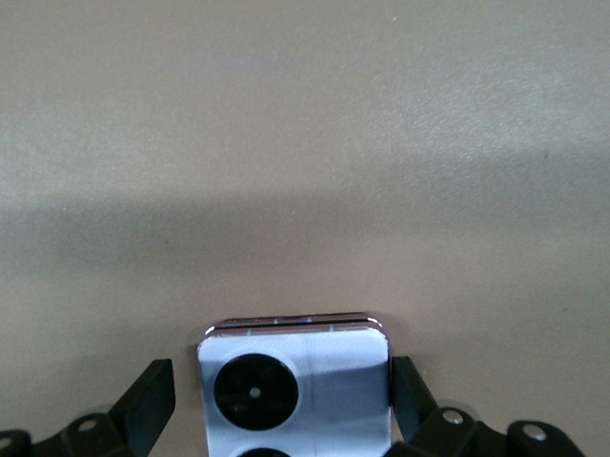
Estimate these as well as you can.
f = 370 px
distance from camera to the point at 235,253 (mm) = 149
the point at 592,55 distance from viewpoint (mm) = 136
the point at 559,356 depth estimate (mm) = 151
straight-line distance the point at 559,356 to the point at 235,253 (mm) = 140
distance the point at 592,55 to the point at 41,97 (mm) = 211
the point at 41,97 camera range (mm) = 143
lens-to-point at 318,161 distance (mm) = 144
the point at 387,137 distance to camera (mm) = 142
